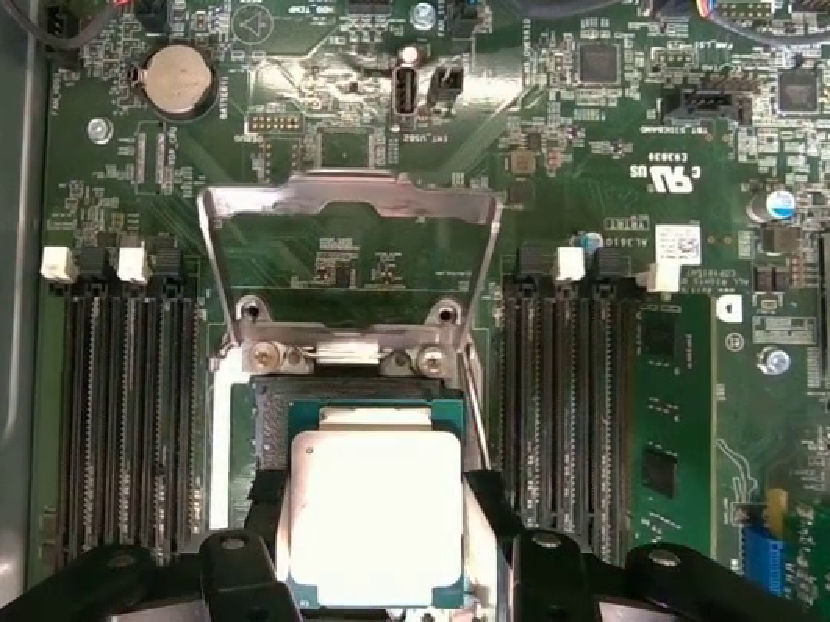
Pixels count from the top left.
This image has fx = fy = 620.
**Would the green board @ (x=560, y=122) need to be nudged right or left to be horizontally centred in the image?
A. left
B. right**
A

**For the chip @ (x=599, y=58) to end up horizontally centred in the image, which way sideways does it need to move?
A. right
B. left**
B

